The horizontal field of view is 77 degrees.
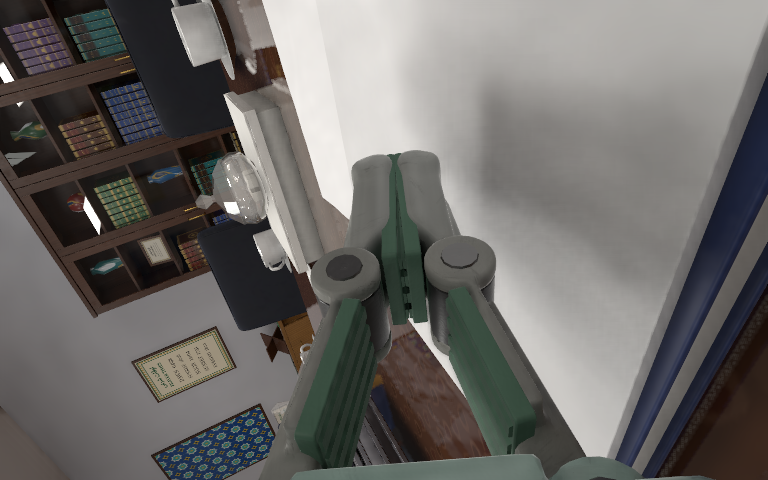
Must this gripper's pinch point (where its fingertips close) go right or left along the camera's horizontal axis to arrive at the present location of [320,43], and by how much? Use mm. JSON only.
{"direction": "left", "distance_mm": 47}

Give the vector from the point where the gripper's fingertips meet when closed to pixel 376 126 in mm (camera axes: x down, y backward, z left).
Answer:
(-41, -71, 8)

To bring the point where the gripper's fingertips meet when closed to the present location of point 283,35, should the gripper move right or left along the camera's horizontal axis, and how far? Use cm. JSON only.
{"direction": "left", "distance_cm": 8.9}

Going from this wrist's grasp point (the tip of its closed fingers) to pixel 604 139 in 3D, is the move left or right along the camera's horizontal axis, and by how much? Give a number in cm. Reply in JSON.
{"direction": "right", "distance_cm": 3.9}

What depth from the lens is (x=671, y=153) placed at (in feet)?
0.271

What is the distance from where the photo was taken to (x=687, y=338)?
0.101 metres

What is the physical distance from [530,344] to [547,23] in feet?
0.318

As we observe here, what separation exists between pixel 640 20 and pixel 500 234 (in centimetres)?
7.5

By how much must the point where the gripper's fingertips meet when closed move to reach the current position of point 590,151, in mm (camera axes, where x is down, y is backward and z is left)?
(-11, 37, -38)

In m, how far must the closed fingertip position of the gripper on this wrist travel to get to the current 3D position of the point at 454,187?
0.033

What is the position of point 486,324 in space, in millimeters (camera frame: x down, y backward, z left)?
(15, -88, -19)

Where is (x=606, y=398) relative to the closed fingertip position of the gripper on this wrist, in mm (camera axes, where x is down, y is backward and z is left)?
(49, 9, -54)

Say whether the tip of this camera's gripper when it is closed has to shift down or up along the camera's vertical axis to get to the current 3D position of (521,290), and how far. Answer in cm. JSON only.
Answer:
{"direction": "down", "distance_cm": 2.2}

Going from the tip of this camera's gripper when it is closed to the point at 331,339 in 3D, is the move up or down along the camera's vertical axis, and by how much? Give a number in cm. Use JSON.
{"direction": "down", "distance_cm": 2.6}

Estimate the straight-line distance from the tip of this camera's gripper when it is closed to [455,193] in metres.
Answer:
0.034

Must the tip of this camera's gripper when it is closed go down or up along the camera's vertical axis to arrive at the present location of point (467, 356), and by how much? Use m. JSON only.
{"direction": "down", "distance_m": 0.029}

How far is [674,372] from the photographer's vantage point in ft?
0.358

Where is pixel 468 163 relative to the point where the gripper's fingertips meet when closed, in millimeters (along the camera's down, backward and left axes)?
(-16, -11, -21)

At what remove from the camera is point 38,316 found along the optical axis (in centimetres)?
364.7

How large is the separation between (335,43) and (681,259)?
17.3 cm
